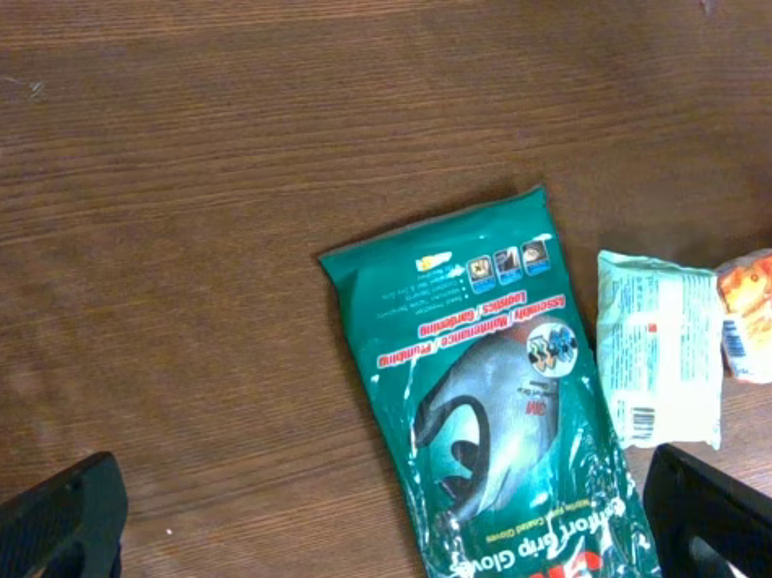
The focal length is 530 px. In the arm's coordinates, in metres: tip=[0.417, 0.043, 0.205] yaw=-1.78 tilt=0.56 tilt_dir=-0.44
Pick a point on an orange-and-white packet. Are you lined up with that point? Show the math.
Orange-and-white packet: at (771, 338)
Where the gripper would land: (333, 383)
Gap right in the image ≈ 0.270 m
Gap up in the image ≈ 0.029 m
Image right, in the arm's axes = (cos(yaw), sin(yaw)) = (cos(-1.78), sin(-1.78)) = (-0.208, -0.978)
Image up, in the arm's axes = (-sin(yaw), cos(yaw)) = (0.978, -0.208)
Move = gap right · image right + gap up · image up = 0.270 · (-0.208, -0.978) + 0.029 · (0.978, -0.208) = (-0.028, -0.270) m
Goal = tip + move = (0.417, 0.043) + (-0.028, -0.270) = (0.389, -0.227) m
Distance to move = √((-0.028)² + (-0.270)²) = 0.271 m
Lined up (within 0.02 m)? 0.271 ≥ 0.02, so no
